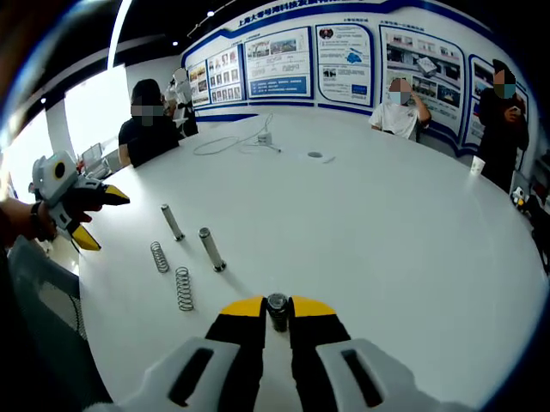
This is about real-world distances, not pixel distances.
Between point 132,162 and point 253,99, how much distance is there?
260.6 centimetres

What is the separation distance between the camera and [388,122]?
1275 mm

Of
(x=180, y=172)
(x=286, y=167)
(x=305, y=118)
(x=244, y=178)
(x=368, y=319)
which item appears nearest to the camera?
(x=368, y=319)

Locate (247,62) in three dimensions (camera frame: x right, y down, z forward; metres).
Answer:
(-0.482, -2.376, 2.113)

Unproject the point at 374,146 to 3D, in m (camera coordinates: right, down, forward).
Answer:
(0.328, -0.223, 0.527)

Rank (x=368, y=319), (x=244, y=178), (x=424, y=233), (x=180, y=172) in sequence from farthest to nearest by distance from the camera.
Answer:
(x=180, y=172) → (x=244, y=178) → (x=424, y=233) → (x=368, y=319)

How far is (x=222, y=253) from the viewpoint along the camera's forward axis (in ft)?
0.690

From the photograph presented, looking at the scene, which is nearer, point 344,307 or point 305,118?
point 344,307

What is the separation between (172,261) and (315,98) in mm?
2376

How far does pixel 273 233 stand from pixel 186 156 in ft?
1.521

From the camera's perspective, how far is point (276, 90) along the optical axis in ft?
7.205

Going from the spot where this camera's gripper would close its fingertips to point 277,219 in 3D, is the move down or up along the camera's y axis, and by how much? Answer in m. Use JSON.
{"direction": "up", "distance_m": 0.051}

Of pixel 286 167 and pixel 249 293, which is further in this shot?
pixel 286 167

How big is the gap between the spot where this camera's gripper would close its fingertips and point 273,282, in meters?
0.054

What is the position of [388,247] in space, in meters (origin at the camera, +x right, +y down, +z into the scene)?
(0.142, 0.047, 0.201)

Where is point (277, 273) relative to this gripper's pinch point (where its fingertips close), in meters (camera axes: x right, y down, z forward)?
(-0.005, 0.005, 0.061)

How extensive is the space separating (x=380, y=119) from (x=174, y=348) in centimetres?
192.7

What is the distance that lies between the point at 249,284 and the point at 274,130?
0.647 meters

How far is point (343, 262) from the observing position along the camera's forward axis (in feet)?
0.629

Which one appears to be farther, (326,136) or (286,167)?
(326,136)

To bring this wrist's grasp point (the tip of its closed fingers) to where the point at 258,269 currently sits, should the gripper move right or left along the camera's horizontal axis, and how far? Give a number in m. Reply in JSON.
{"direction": "left", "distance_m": 0.026}

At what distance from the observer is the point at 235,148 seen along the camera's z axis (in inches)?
20.61

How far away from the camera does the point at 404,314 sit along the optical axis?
128mm

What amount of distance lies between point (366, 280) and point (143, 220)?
0.366 metres

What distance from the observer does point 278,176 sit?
0.360 metres

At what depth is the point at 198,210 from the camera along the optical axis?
283mm

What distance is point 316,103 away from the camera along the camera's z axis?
1970 mm
